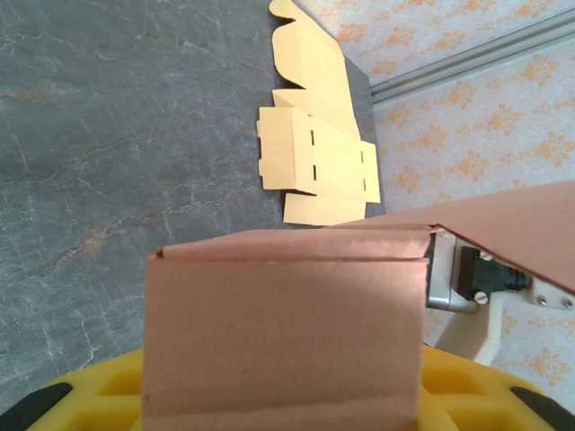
What's the camera depth reading for the point at (60, 347)? [centimeters]
21.8 centimetres.
Compared with the point at (170, 342), is the point at (513, 362) farther from the camera? Yes or no?
Yes.
Depth of the point at (413, 40) from the viewer? [centimeters]
62.2 centimetres.
Looking at this photo, is the point at (93, 343) or the point at (229, 180) farther from where the picture was taken?
The point at (229, 180).
In the actual world, the point at (513, 362) is how far from the point at (93, 343)? [centimeters]
63.3 centimetres.
